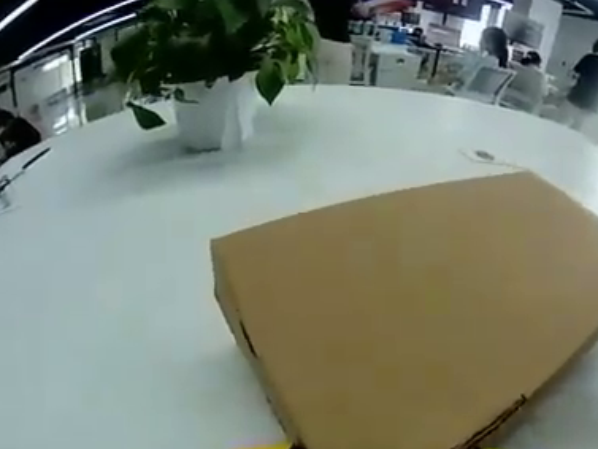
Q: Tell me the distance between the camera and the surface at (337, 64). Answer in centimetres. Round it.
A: 255 centimetres
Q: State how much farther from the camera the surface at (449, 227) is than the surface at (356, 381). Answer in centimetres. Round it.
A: 7 centimetres
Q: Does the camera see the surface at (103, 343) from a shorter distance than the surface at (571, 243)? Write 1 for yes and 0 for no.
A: 0
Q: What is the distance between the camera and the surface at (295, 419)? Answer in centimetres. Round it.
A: 9 centimetres
